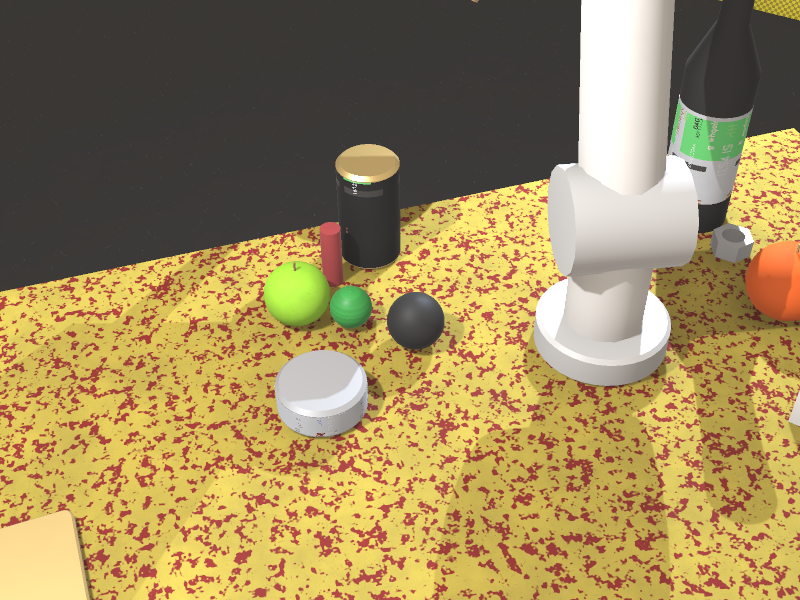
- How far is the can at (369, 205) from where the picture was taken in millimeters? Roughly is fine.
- 1074 millimeters.
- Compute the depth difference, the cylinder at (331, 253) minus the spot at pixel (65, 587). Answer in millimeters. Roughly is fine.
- 251 millimeters.
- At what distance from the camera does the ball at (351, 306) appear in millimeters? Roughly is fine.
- 1039 millimeters.
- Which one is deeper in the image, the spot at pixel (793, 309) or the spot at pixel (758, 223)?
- The spot at pixel (758, 223).
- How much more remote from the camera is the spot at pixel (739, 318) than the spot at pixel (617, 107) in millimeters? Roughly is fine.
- 202 millimeters.
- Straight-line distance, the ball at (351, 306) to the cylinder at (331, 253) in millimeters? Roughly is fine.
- 74 millimeters.
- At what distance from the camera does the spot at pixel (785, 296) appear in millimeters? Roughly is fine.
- 1025 millimeters.
